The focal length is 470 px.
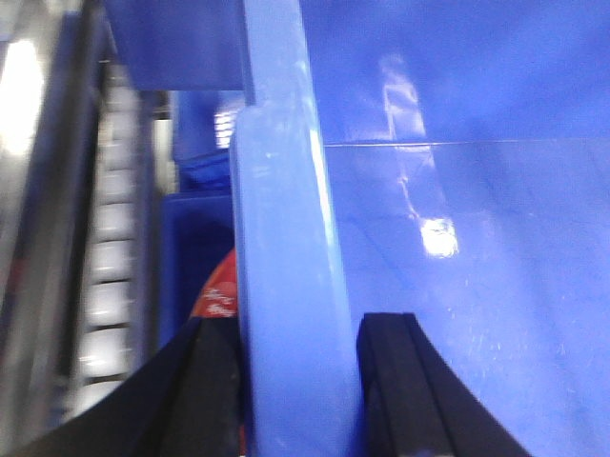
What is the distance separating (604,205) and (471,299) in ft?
0.425

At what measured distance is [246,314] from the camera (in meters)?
0.093

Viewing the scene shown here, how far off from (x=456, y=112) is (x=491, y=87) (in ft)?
0.091

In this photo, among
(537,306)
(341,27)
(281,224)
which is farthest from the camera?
(537,306)

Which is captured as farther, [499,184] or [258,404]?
[499,184]

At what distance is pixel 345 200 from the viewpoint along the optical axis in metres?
0.312

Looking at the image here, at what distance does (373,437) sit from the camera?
78 millimetres

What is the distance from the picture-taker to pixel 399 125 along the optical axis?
1.056 ft

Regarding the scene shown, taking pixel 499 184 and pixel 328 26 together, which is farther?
pixel 499 184

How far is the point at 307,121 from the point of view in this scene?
11.1 cm

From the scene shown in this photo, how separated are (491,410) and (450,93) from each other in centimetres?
18.9

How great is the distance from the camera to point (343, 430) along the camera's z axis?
8.3 centimetres

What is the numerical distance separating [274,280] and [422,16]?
19.0cm

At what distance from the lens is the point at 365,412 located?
0.278 ft

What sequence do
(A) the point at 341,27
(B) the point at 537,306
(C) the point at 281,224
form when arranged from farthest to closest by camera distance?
(B) the point at 537,306 > (A) the point at 341,27 > (C) the point at 281,224

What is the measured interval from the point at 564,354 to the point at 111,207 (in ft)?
1.181

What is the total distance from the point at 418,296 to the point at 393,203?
64 millimetres

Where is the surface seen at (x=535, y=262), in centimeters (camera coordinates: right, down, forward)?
(15.7, 3.6, 30.9)

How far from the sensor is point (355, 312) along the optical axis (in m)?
0.281

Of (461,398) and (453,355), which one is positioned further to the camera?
(453,355)

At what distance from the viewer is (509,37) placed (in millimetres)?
257

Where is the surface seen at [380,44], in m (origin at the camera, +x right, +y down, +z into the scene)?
(0.046, -0.086, 0.249)

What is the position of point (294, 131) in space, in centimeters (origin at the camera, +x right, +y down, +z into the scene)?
(0.0, -1.8, 10.9)
